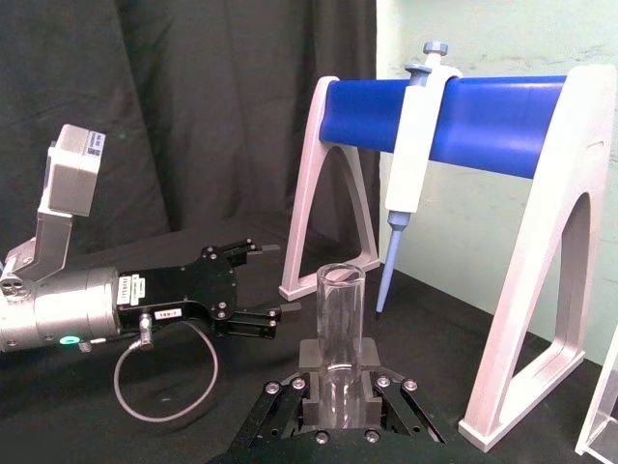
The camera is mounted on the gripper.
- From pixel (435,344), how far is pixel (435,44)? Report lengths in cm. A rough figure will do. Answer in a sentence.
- The segment joining pixel (435,344) and pixel (435,44) has a length of 31 cm.
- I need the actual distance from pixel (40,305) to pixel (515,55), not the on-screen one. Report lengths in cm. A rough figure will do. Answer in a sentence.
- Between pixel (40,305) and pixel (515,55), the distance is 72 cm.
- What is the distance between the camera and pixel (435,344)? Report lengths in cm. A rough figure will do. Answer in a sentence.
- The camera is separated from pixel (435,344) by 43 cm.
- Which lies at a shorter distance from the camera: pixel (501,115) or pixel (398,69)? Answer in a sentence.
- Of pixel (501,115) and pixel (398,69), the lower depth value goes to pixel (501,115).
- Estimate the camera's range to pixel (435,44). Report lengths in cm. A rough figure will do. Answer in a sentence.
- Pixel (435,44) is at a depth of 30 cm.
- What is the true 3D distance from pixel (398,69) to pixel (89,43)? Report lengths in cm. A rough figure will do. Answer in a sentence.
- Going straight from pixel (398,69) to pixel (89,43) covers 58 cm.
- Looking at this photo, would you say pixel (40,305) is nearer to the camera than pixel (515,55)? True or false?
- True
